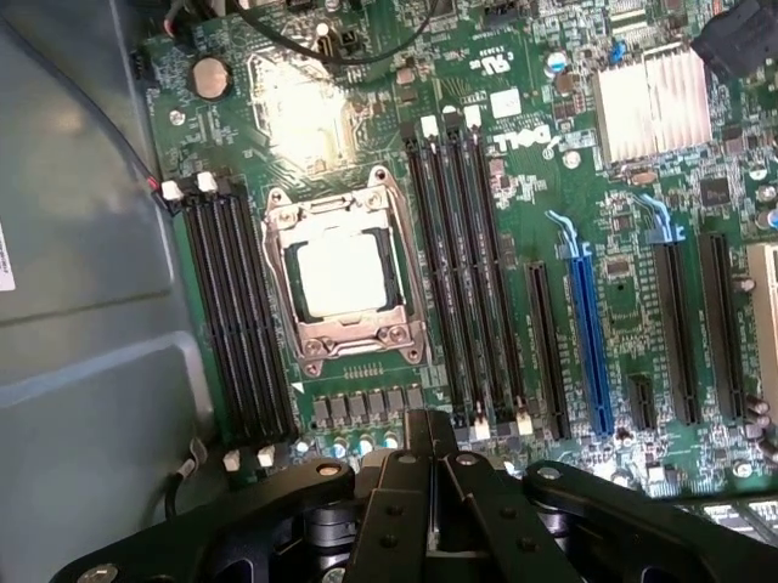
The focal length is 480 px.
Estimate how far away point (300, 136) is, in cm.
24.9
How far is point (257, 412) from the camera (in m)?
0.269
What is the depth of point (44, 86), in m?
0.195
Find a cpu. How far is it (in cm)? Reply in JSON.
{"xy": [343, 273], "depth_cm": 24.6}
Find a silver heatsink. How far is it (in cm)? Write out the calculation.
Position in the image: (650, 102)
Endpoints: (599, 119), (707, 94)
Size in pixels = √((707 - 599)² + (119 - 94)²) = 111 px
Actual size ≈ 4.7 cm
Depth = focal length × actual size / size in pixels = 480 × 4.7 / 111 = 20.3 cm
